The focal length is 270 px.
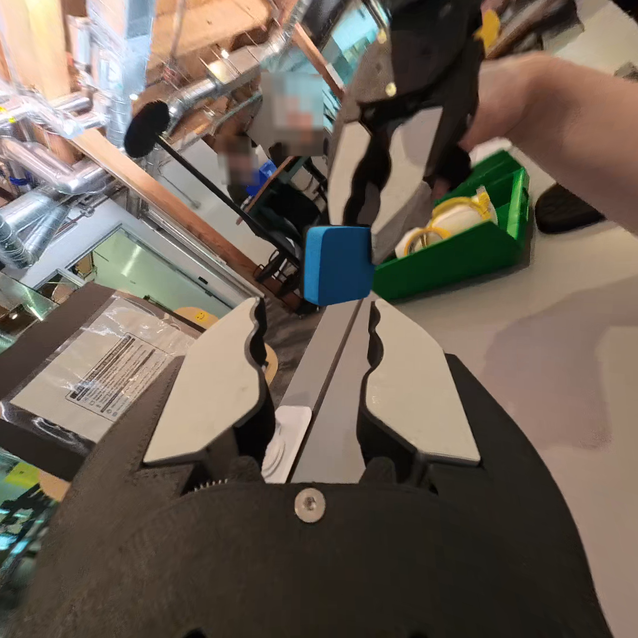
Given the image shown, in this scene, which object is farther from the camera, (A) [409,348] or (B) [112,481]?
(A) [409,348]

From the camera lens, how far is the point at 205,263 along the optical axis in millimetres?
4795

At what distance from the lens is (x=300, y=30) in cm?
490.4

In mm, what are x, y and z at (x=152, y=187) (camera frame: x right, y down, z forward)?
(-1695, -1343, 2729)

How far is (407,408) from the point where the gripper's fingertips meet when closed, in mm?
82

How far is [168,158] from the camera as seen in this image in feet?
15.856

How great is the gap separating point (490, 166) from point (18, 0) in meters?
3.049

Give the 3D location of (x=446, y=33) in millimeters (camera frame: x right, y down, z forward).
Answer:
(70, -157, 147)

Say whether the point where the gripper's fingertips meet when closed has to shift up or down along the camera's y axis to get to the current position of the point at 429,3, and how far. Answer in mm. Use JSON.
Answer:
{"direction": "up", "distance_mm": 173}

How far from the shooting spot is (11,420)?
0.374 metres

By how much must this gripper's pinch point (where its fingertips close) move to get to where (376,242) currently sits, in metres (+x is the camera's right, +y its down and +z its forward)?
(0.038, -0.041, 0.028)

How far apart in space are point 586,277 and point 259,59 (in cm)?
621.6

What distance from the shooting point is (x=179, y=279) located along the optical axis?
164.58 inches

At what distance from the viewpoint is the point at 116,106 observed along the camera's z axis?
8.417ft

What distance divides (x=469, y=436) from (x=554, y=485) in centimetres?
1.7

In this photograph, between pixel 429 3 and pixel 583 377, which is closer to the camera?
pixel 429 3

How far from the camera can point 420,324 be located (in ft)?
1.612

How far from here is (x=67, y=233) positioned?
3267mm

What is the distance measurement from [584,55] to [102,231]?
4521 mm

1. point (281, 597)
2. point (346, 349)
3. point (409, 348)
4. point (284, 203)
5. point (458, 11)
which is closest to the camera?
point (281, 597)

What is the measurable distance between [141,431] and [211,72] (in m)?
5.477

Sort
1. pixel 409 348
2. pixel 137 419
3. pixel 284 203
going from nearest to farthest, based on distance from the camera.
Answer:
pixel 137 419 → pixel 409 348 → pixel 284 203

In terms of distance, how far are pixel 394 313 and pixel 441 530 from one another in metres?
0.079

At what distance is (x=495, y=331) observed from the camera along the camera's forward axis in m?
0.372

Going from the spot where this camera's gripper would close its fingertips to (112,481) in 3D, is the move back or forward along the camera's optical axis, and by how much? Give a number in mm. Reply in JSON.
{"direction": "back", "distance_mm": 88}

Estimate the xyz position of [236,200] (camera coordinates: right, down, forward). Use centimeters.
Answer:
(-92.6, -132.5, 300.2)

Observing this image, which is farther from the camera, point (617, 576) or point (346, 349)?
point (346, 349)
